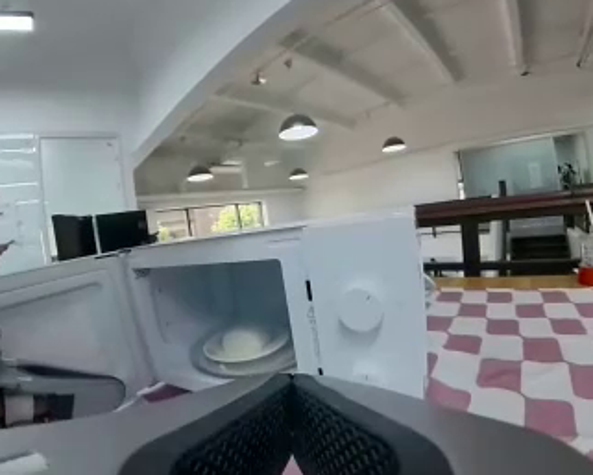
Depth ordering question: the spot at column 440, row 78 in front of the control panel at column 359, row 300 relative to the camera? no
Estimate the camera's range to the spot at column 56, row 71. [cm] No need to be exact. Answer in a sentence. In camera coordinates, the spot at column 56, row 71 has a depth of 211 centimeters.
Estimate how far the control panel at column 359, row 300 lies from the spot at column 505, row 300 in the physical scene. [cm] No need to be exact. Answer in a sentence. The real-world distance between the spot at column 505, row 300 and the control panel at column 359, row 300 is approximately 58 centimeters.
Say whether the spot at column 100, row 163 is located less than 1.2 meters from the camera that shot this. no
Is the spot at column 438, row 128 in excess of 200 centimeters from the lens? yes
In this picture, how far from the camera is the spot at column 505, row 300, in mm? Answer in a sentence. Along the camera's viewing axis, the spot at column 505, row 300 is 568 millimeters out.
